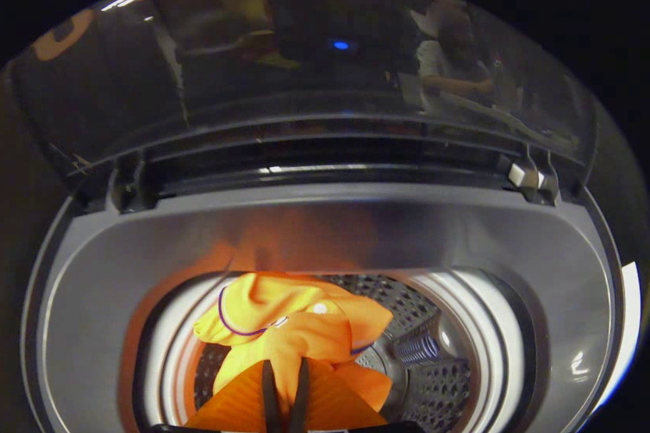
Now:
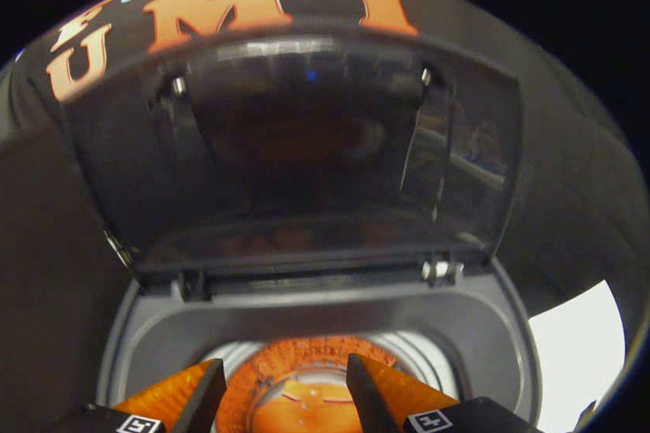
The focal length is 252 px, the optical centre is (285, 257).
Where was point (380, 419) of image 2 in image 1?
on the gripper
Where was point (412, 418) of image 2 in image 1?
on the gripper
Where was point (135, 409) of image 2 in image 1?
on the gripper
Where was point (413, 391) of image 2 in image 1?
on the gripper
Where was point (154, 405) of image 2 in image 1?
on the gripper
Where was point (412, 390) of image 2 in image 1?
on the gripper
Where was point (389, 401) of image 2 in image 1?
on the gripper
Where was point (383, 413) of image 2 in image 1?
on the gripper
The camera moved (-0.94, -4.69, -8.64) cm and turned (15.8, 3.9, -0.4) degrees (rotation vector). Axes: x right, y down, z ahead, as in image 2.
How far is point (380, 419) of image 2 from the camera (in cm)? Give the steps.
In image 1: it moves with the camera, so can't triangulate
Depth by eye ≈ 7.6 cm
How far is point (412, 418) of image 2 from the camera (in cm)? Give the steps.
In image 1: it moves with the camera, so can't triangulate
Depth by eye ≈ 6.6 cm
